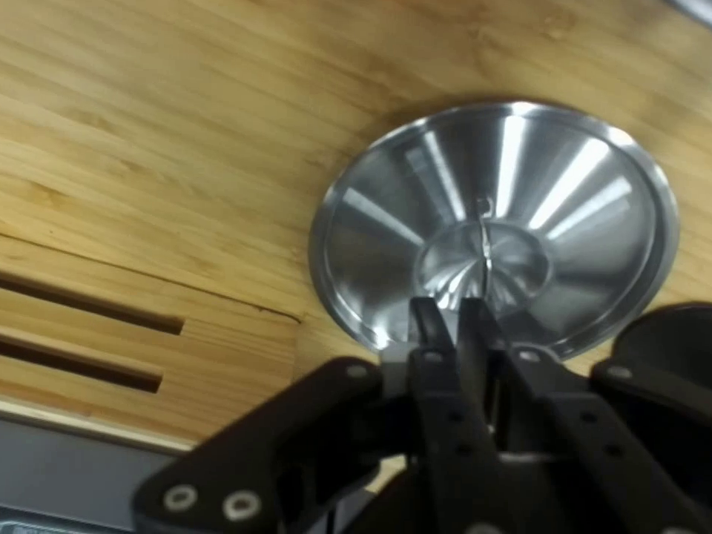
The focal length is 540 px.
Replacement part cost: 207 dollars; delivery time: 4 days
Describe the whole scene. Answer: A shiny round metal lid with a handle in its middle lies on a light wooden surface, with black gripper fingers reaching over it from below. To the left is a wooden piece with two long slots, and a dark round object sits at the right edge. A grey area shows in the lower left corner.
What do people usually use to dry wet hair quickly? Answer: A hair dryer
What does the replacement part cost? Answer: 207 dollars
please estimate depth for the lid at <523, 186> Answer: Depth: 16.9 cm.
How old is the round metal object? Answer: Can't tell from the photo.
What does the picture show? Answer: A black gripper is positioned at a shiny metal lid on a wooden surface.
